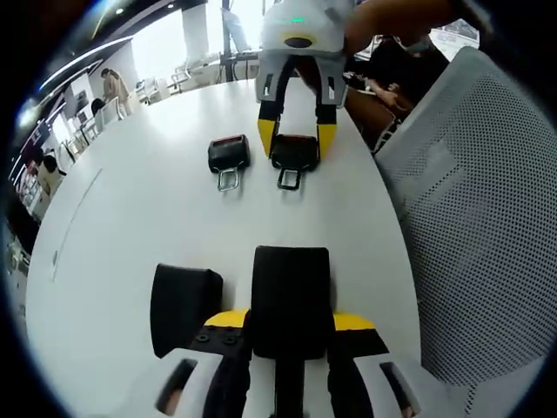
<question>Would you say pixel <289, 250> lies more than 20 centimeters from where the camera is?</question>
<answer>No.</answer>
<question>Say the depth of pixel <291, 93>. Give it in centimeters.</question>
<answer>36.5 centimeters.</answer>
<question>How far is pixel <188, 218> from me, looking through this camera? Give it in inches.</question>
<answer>6.4 inches.</answer>
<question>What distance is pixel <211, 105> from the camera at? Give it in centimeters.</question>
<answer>33.8 centimeters.</answer>
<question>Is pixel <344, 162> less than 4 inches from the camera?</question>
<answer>No.</answer>
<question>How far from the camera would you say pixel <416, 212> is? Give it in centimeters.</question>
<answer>16.5 centimeters.</answer>
